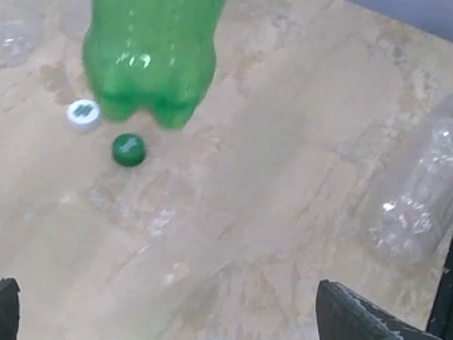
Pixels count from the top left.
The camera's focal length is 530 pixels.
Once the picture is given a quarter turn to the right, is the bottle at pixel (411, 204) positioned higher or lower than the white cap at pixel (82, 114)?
Lower.

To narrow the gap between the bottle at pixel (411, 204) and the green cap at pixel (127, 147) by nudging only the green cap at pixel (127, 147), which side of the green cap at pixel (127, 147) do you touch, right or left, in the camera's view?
Left.

